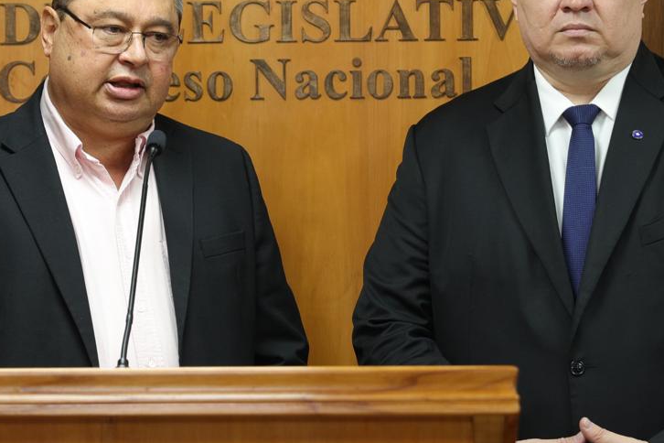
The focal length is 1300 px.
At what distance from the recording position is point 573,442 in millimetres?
2243

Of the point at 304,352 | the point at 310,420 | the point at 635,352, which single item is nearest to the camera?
the point at 310,420

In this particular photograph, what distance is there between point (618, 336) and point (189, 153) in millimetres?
964

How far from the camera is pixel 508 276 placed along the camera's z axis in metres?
2.43

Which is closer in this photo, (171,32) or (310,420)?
(310,420)

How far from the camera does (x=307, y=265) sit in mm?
3156

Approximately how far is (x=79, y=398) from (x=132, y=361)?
866mm

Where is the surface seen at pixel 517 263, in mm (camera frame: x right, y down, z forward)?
(343, 77, 2426)

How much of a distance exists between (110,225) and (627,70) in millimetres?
1063

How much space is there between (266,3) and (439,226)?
2.90ft

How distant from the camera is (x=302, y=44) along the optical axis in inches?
123

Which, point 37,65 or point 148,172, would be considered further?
point 37,65

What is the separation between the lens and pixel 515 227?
2.45m

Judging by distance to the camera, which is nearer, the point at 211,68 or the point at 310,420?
the point at 310,420

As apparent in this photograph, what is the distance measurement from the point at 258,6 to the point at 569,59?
936 millimetres

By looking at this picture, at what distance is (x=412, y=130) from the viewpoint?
106 inches

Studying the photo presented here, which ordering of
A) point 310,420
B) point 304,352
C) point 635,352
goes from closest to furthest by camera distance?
point 310,420 → point 635,352 → point 304,352

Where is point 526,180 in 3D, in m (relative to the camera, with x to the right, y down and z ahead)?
(0.37, -0.08, 2.46)

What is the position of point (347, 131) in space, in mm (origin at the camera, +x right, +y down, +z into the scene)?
(36, -217, 3140)

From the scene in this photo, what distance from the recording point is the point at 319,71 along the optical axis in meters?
3.13

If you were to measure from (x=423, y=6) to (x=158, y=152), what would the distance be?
1031 millimetres

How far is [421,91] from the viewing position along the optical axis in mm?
3130

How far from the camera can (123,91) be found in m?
2.57
